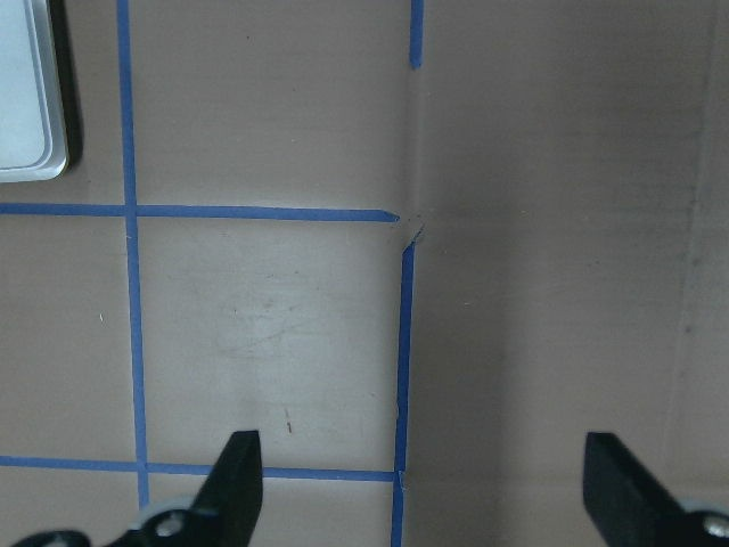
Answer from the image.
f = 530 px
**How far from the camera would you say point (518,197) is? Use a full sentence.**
The distance from the camera to point (518,197) is 43.5cm.

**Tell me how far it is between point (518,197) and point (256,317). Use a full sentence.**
Point (256,317) lies at a distance from point (518,197) of about 24.3cm.

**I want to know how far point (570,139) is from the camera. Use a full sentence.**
Along the camera's viewing axis, point (570,139) is 42.8cm out.

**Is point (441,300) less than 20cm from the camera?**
No.

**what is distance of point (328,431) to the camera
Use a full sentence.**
Point (328,431) appears at a camera distance of 46.8cm.

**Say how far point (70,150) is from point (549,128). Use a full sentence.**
A string stretched from point (70,150) to point (549,128) would measure 39.5cm.

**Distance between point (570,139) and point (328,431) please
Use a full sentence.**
Point (570,139) and point (328,431) are 32.1cm apart.

